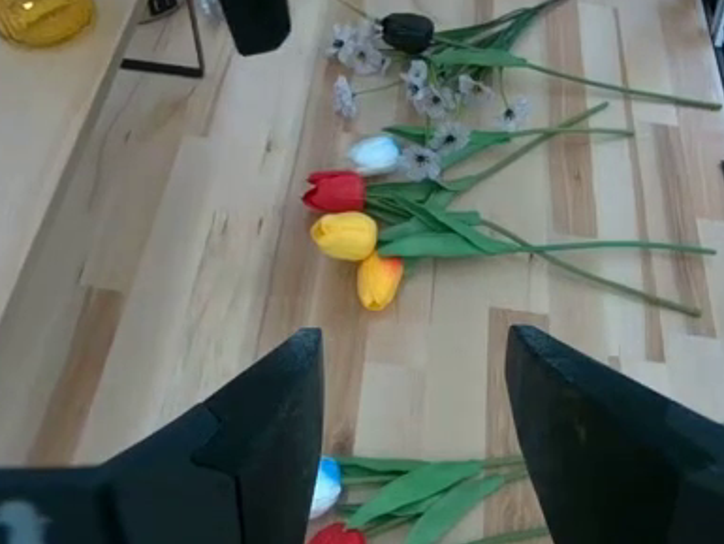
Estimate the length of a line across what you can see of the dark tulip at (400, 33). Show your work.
True span ≈ 4.5 cm
Edges: (382, 33), (433, 33)
Apparent span = 433 - 382 = 51 px
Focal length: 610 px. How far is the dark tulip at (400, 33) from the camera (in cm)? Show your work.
Depth = focal length · true span / apparent span = 610 · 4.5 / 51 = 53.8 cm
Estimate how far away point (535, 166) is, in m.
0.53
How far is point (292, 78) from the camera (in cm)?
55.7
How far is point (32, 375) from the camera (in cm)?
40.4
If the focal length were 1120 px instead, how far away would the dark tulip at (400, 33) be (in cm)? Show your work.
Depth = focal length · true span / apparent span = 1120 · 4.5 / 51 = 98.8 cm
